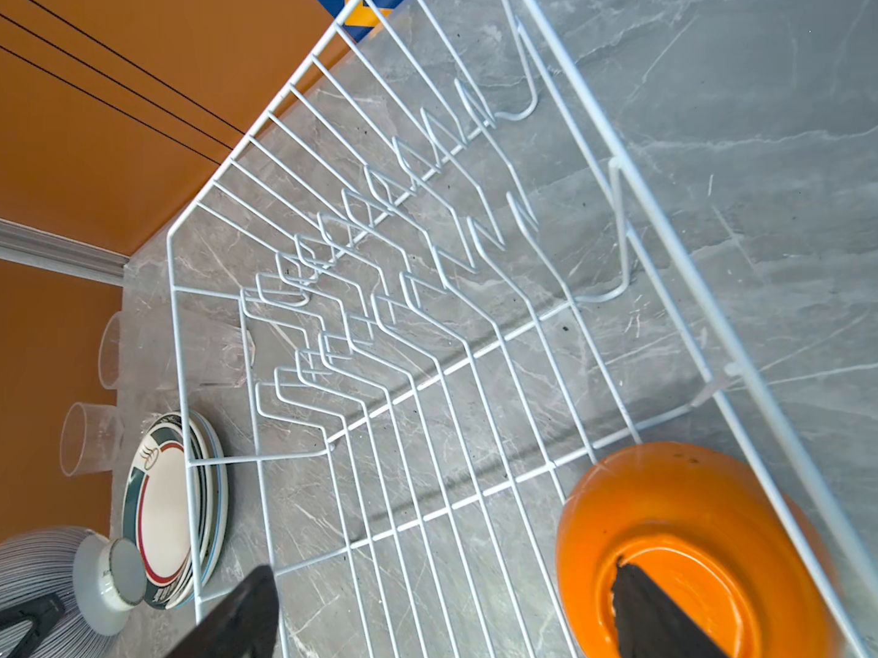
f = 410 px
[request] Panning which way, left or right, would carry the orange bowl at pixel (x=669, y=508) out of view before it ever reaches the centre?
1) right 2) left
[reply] 2)
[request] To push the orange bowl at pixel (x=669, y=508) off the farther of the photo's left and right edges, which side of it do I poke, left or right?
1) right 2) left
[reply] 1)
